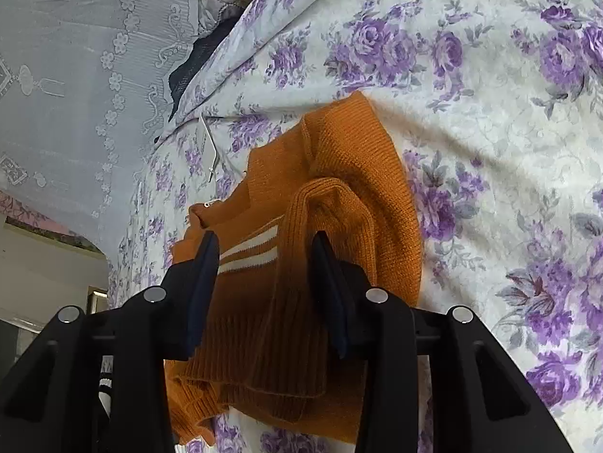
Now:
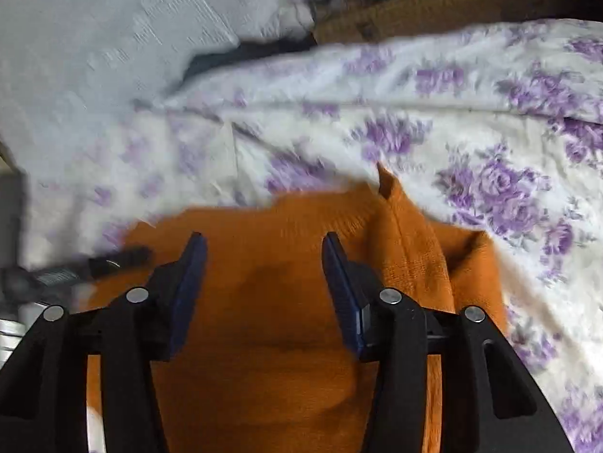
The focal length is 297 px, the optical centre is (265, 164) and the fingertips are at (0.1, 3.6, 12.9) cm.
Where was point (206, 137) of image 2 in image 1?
[196, 136]
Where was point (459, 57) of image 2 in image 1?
out of view
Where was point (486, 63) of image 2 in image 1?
out of view
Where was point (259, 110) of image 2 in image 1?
[215, 93]
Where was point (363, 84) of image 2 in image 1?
[255, 29]
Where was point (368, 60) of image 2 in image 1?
[255, 6]
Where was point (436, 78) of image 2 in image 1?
out of view
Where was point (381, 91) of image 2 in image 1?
[265, 26]
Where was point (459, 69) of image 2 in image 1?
out of view
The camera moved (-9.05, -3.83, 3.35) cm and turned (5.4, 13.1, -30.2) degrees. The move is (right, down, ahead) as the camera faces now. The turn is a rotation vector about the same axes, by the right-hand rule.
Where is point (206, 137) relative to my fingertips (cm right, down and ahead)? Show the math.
Same point in image 1: (196, 136)
Lens distortion: small
Without the rotation = (196, 136) rotated by (-5.4, -13.1, 30.2) degrees = (142, 111)
Shift in x = 142 − 206 = -64 px
Pixels from centre = 142 − 265 = -123 px
Depth = (focal length × move right − pixels from centre × move ahead) / shift = (297 × (-9.05) − (-123) × 3.35) / (-64) = (-2687.85 − (-412.05)) / (-64) = -2275.8 / (-64) = 35.6 cm
Right of the camera = (x − centre x) × depth / focal length = (206 − 265) × 35.6 / 297 = -7.1 cm
Down from the camera = (y − centre y) × depth / focal length = (137 − 164) × 35.6 / 297 = -3.2 cm
From the fingertips = (right, down, depth) − fingertips = (-7.1, -3.2, 35.6) − (0.1, 3.6, 12.9) = (-7.2, -6.8, 22.7) cm
Would closing now pinch that exact spot? no
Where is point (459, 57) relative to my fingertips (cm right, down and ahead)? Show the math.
Same point in image 1: out of view, so can't triangulate
Estimated depth ≈ 19.3 cm
Right of the camera ≈ 15.9 cm
Down from the camera ≈ -8.8 cm
From the fingertips = (right, down, depth) − fingertips = (15.9, -8.8, 19.3) − (0.1, 3.6, 12.9) = (15.8, -12.4, 6.4) cm
Would closing now pinch that exact spot? no
